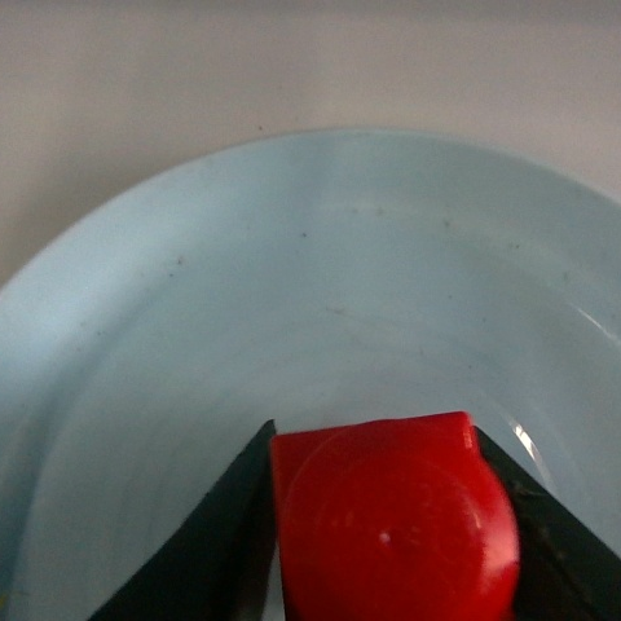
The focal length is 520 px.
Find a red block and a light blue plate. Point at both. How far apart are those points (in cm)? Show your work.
Red block: pixel (397, 527), depth ≈ 6.4 cm
Light blue plate: pixel (331, 277), depth ≈ 12.4 cm
Difference in the image plane ≈ 3.6 cm
Depth difference = 12.4 - 6.4 = 6.0 cm
Straight-line distance = sqrt(difference in the image plane^2 + depth difference^2) = sqrt(3.6^2 + 6.0^2) = 7.0 cm
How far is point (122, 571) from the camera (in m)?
0.10
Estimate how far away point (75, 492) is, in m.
0.11
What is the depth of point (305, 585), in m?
0.06
